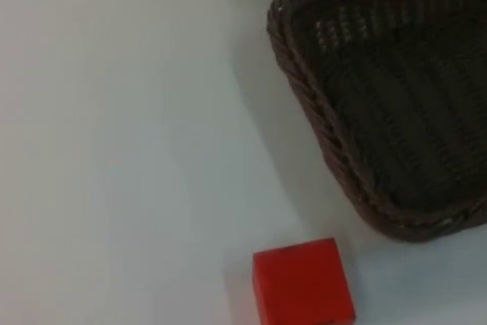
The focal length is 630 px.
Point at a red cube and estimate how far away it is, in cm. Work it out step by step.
Pixel: (301, 287)
Endpoints: (258, 304), (347, 286)
Apparent size = sqrt((347 - 258)**2 + (304 - 286)**2) = 91 px
Real size ~ 5.1 cm
Distance from the camera = focal length * real size / apparent size = 630 * 5.1 / 91 = 35.3 cm
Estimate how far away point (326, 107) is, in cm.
38.7
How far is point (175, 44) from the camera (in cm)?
47.5
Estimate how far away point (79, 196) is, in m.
0.42
